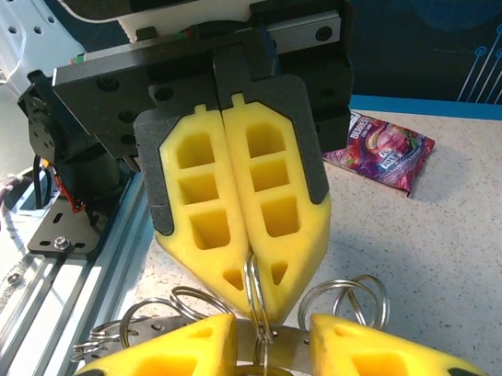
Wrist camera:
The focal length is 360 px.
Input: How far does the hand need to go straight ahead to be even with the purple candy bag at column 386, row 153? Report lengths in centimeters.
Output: 39.2 cm from the fingertips.
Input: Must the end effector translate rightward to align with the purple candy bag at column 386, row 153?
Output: Yep
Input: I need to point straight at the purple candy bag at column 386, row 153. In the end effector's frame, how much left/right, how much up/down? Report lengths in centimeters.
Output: Move 15.6 cm right and 8.6 cm down.
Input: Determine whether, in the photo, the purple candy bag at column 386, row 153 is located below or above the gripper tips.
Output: The purple candy bag at column 386, row 153 appears above the gripper tips in the photo.
